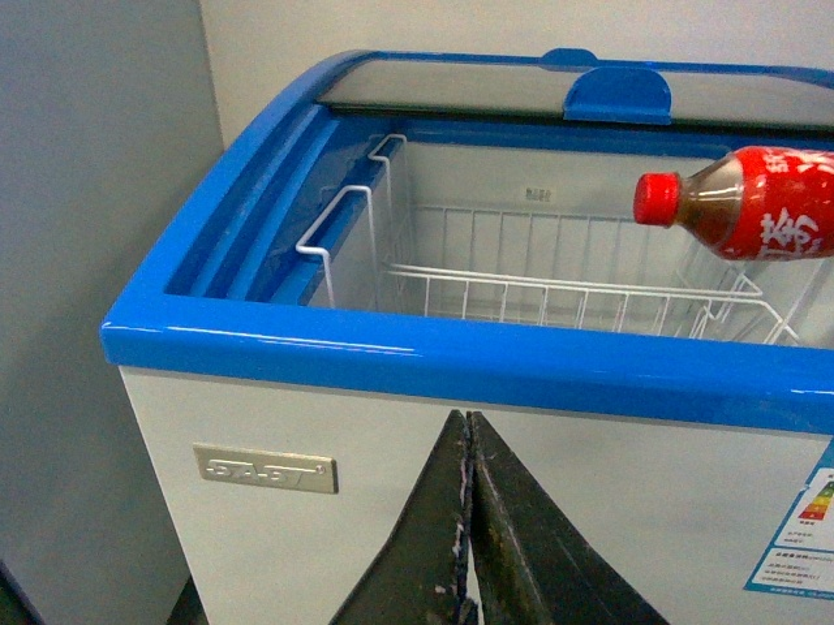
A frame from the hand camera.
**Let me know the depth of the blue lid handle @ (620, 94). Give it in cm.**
39.2

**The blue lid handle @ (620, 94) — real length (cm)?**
7.5

